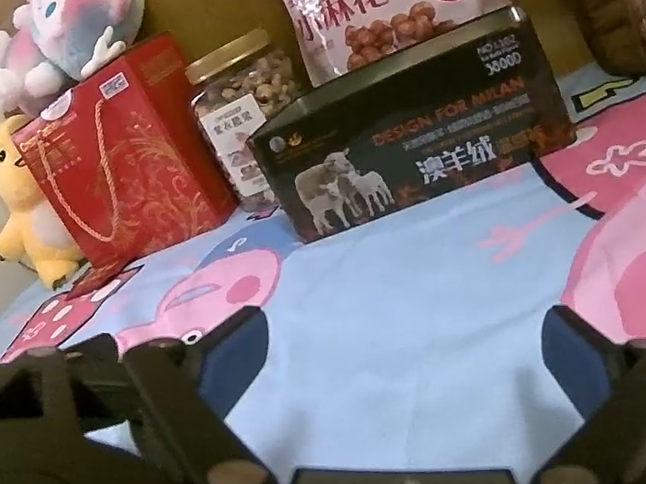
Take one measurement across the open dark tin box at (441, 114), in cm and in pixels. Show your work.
True span ≈ 19.7 cm
Edges: (270, 187), (550, 69)
Apparent span = √((550 − 270)² + (187 − 69)²) = 304 px
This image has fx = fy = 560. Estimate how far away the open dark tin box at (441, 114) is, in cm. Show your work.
Depth = focal length × true span / apparent span = 560 × 19.7 / 304 = 36.3 cm
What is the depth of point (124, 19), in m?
0.508
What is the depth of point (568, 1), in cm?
50.2
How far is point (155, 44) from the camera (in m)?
0.515
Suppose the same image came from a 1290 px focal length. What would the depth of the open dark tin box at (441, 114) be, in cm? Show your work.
Depth = focal length × true span / apparent span = 1290 × 19.7 / 304 = 83.6 cm
